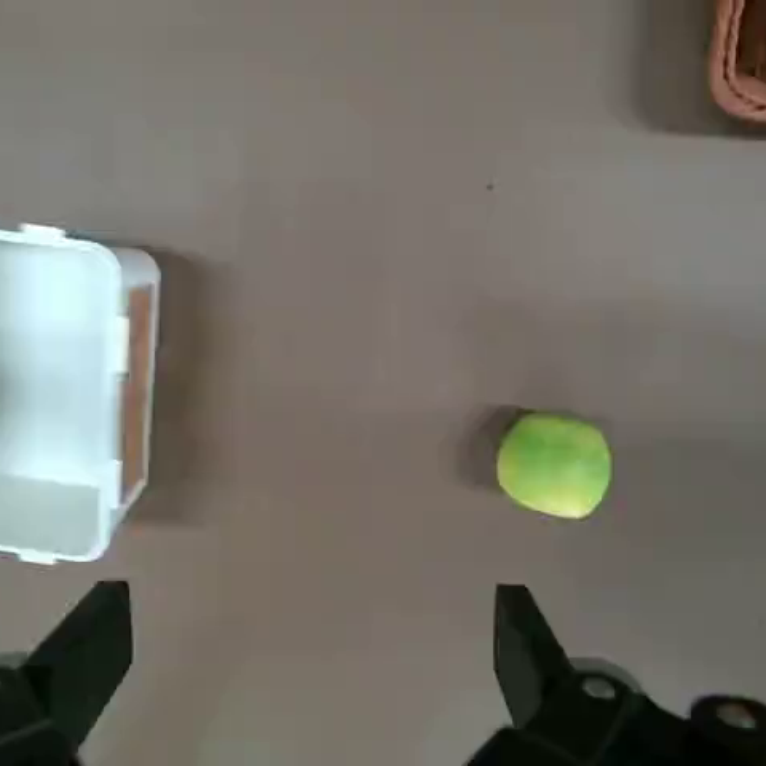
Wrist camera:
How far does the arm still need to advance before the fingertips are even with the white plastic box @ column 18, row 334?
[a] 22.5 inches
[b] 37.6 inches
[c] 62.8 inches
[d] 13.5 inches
[d]
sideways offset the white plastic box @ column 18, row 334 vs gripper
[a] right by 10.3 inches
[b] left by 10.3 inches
[b]
